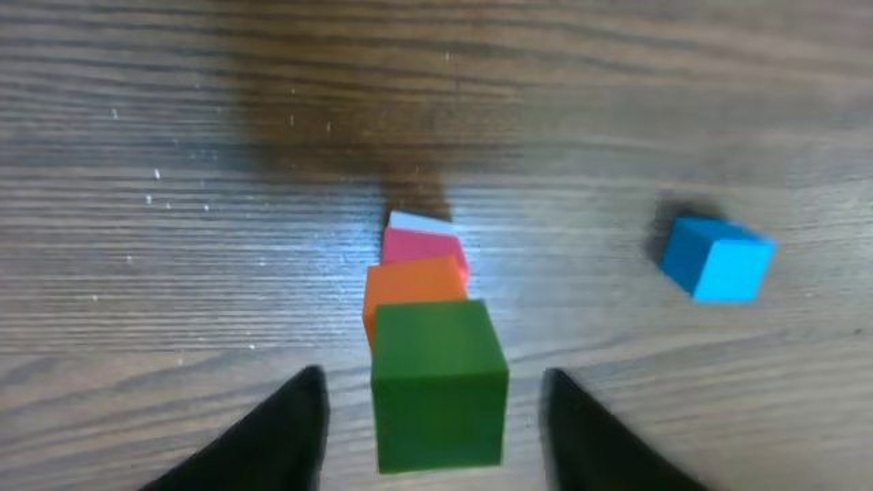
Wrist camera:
(1) To be placed on the blue cube at x=718, y=259, does the green cube at x=439, y=389 have to go down or up in the frame?
Solution: Up.
(2) Pick the blue cube at x=718, y=259 as your reference: is the green cube at x=439, y=389 to the left or to the right in the frame?
Solution: Left.
(3) Is the blue cube at x=718, y=259 supposed to come closer to the camera or go farther from the camera to get to the green cube at x=439, y=389?
Solution: Closer.
